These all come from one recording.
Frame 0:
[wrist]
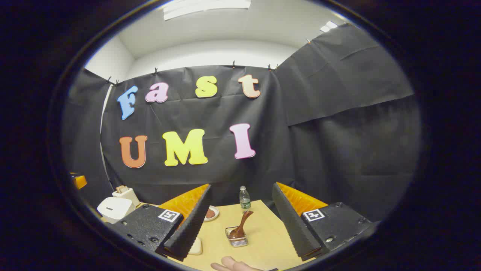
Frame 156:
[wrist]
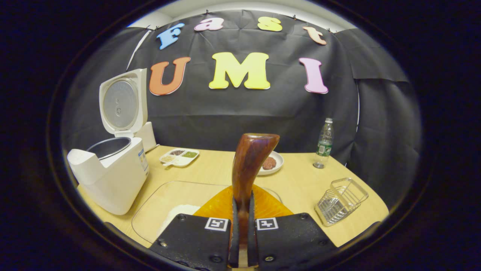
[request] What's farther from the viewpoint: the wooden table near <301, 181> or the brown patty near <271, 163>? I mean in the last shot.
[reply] brown patty
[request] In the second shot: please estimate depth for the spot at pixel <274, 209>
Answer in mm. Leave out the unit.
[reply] 81
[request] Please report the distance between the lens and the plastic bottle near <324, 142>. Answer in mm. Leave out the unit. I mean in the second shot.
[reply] 386
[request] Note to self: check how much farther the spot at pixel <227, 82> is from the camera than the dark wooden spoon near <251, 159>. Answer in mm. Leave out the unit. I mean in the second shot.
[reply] 533
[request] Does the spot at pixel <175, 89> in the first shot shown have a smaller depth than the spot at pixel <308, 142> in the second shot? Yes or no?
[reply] No.
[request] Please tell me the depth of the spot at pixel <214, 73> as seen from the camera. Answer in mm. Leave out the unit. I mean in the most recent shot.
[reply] 596
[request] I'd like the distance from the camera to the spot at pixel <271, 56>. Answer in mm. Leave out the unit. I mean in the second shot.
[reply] 559
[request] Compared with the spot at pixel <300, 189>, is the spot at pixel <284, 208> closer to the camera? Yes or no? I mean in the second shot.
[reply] Yes.
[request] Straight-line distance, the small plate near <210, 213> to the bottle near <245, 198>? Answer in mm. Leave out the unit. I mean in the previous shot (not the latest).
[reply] 261
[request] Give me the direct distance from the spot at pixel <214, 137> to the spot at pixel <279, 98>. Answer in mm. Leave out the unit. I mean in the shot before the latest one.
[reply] 716
